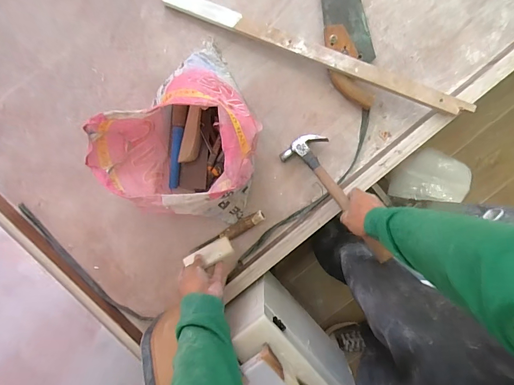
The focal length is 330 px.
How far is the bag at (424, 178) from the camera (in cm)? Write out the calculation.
Edges: (389, 172), (472, 179)
Physical size ≈ 22.8 cm
Size in pixels = sqrt((472 - 389)^2 + (179 - 172)^2) = 83 px
Depth = focal length * physical size / size in pixels = 330 * 22.8 / 83 = 90.7 cm
